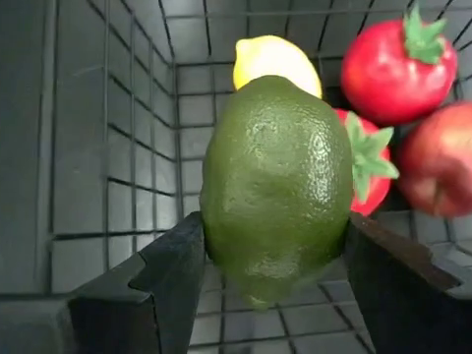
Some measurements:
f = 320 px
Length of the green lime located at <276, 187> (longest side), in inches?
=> Roughly 3.0 in at its longest.
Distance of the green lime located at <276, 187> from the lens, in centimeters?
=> I'd say 9.3 cm.
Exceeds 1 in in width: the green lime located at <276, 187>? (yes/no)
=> yes
